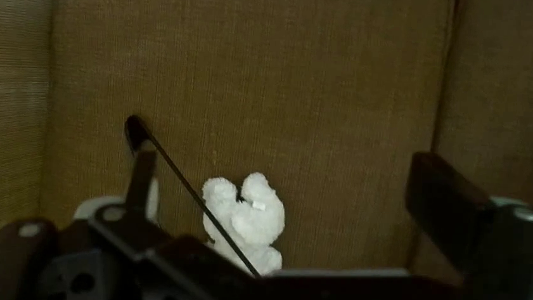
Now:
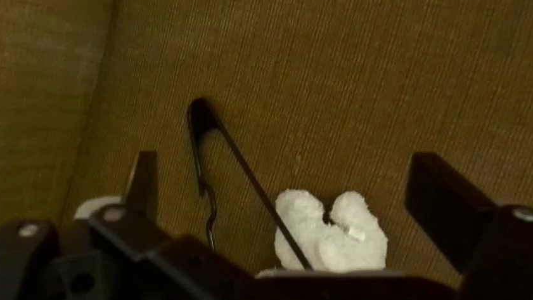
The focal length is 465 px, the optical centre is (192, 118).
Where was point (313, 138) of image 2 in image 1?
[222, 135]
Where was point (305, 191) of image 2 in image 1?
[222, 178]
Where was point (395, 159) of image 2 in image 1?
[282, 142]
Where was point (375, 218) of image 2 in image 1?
[273, 190]
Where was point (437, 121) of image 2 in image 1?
[307, 110]
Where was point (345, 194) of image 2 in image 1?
[250, 175]
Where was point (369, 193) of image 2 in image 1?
[269, 172]
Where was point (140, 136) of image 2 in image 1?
[90, 152]
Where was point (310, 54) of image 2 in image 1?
[210, 71]
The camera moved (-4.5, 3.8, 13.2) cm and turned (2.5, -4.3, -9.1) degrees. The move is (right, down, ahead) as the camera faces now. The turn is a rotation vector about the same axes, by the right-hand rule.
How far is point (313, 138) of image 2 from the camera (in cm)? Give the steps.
Match in image 1: (222, 135)
Lens distortion: small
Corrected for the turn = (222, 135) rotated by (-2.5, 4.3, 9.1) degrees = (253, 163)
Parallax in x = 253 − 313 = -60 px
Pixels from centre = 253 − 192 = 61 px
Depth = (focal length × move right − pixels from centre × move ahead) ÷ parallax = (465 × (-4.5) − 61 × 13.2) ÷ (-60) = (-2092.5 − 805.2) ÷ (-60) = -2897.7 ÷ (-60) = 48.3 cm
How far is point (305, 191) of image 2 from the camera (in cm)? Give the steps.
Match in image 1: (222, 178)
Lens distortion: small
Corrected for the turn = (222, 178) rotated by (-2.5, 4.3, 9.1) degrees = (246, 206)
Parallax in x = 246 − 305 = -59 px
Pixels from centre = 246 − 192 = 54 px
Depth = (focal length × move right − pixels from centre × move ahead) ÷ parallax = (465 × (-4.5) − 54 × 13.2) ÷ (-59) = (-2092.5 − 712.8) ÷ (-59) = -2805.3 ÷ (-59) = 47.5 cm
